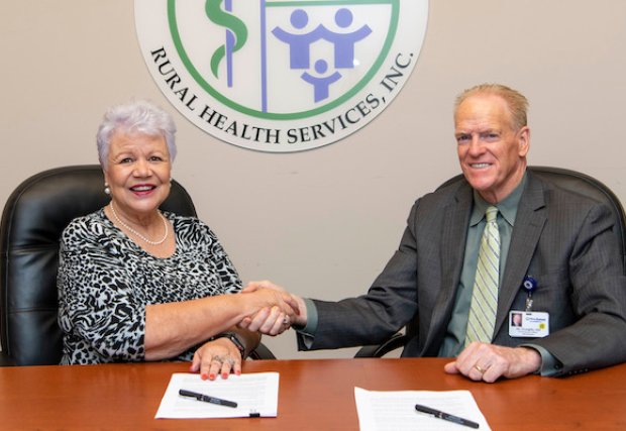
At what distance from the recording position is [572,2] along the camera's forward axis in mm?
3250

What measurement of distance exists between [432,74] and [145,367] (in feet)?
6.38

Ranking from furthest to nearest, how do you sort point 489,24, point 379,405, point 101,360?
point 489,24
point 101,360
point 379,405

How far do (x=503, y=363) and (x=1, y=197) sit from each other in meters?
2.57

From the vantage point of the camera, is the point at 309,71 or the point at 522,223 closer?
the point at 522,223

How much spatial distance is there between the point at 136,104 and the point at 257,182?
3.51ft

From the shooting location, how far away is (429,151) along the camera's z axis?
11.1ft

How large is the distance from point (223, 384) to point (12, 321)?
964mm

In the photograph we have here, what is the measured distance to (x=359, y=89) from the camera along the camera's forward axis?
3.33m

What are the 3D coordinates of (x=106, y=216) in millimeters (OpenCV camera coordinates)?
(-693, 3, 2459)

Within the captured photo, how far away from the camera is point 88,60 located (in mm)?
3354

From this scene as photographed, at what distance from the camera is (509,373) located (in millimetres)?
1868

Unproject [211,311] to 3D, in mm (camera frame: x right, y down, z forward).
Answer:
(-305, 288, 2197)

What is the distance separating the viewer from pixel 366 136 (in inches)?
132

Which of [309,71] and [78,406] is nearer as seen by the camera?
[78,406]

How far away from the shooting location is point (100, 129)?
241cm

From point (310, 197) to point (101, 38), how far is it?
1196 mm

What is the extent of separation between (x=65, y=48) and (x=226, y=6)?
0.77 metres

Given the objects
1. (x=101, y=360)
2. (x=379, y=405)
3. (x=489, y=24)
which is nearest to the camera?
(x=379, y=405)

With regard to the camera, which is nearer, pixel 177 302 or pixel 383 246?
pixel 177 302

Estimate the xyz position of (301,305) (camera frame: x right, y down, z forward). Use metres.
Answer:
(-0.04, 0.30, 2.44)

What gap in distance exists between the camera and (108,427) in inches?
62.2

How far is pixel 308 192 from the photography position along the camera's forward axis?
3420 millimetres
